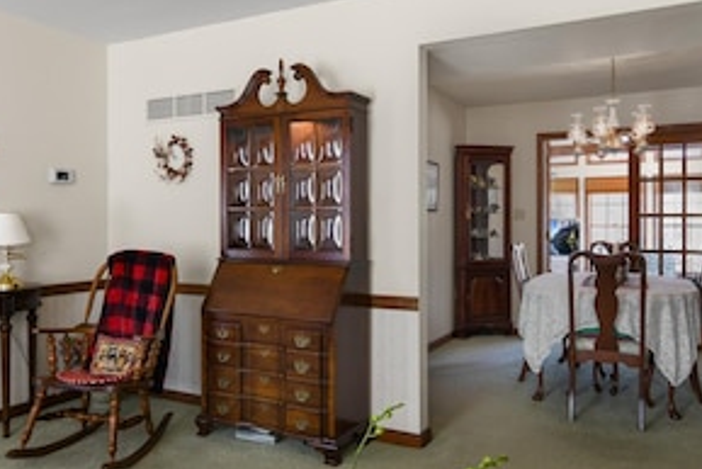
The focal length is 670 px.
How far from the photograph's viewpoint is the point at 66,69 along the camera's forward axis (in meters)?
4.29

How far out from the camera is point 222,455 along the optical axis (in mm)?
3383

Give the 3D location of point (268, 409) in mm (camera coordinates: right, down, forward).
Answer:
(-441, 914, 3478)

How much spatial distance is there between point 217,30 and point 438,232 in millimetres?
3181

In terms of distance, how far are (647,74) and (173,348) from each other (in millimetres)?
4383

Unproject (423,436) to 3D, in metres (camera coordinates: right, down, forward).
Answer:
(0.38, 1.08, 3.61)

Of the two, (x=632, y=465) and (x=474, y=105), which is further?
(x=474, y=105)

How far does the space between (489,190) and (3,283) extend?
492cm

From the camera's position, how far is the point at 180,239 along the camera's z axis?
4.37m

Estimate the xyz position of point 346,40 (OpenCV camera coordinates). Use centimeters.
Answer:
(-4, -109, 376)

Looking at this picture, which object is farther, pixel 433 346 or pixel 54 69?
pixel 433 346

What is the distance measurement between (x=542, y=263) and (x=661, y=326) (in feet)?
9.94

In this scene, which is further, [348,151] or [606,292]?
[606,292]

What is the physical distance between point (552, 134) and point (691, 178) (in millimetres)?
1348

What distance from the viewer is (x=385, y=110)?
365 centimetres

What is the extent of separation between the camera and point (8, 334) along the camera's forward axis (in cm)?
361

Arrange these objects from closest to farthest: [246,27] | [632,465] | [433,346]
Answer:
[632,465]
[246,27]
[433,346]

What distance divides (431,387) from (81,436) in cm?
243

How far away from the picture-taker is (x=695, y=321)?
13.8 feet

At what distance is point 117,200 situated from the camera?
15.1 feet

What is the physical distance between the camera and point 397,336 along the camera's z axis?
3.66 m

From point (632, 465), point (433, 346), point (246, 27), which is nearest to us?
point (632, 465)

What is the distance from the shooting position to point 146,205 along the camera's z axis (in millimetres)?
4481
